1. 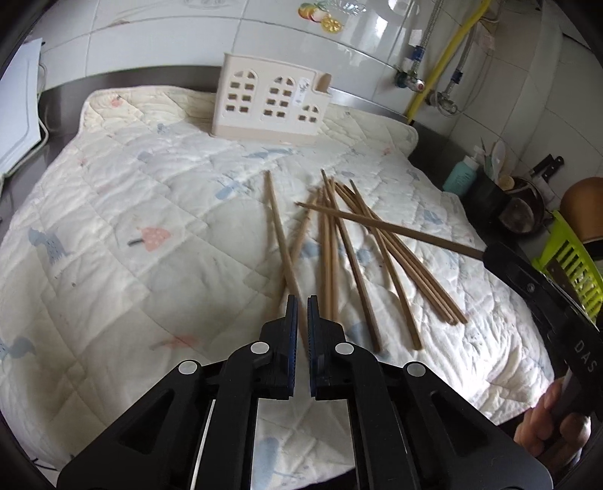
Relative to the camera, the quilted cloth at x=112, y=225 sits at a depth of 0.16 m.
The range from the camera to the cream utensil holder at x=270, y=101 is 0.31 m.
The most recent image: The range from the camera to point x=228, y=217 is 0.21 m.
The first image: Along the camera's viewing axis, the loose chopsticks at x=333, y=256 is 0.21 m out.
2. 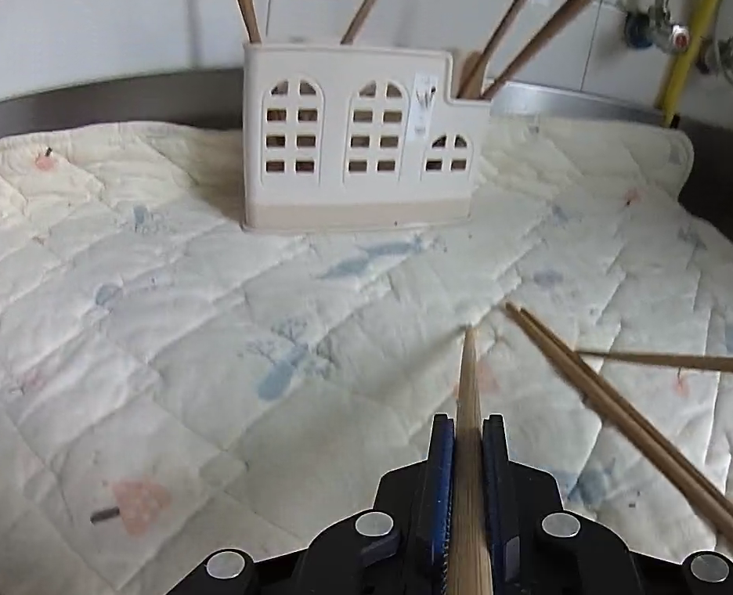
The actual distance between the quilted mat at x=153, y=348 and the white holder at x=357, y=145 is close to 0.20 m.
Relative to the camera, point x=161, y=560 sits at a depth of 0.15 m.
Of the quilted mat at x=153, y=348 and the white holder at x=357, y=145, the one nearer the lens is the quilted mat.
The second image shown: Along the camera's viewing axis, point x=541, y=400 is 0.23 m out.
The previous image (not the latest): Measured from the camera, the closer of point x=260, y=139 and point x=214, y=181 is point x=214, y=181.
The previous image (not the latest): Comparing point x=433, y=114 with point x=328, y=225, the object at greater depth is point x=433, y=114.
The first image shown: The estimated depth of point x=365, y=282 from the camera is 0.20 m.
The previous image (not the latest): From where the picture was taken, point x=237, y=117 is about 0.32 m away.
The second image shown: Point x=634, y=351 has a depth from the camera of 0.27 m.
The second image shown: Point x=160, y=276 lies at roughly 0.31 m from the camera.
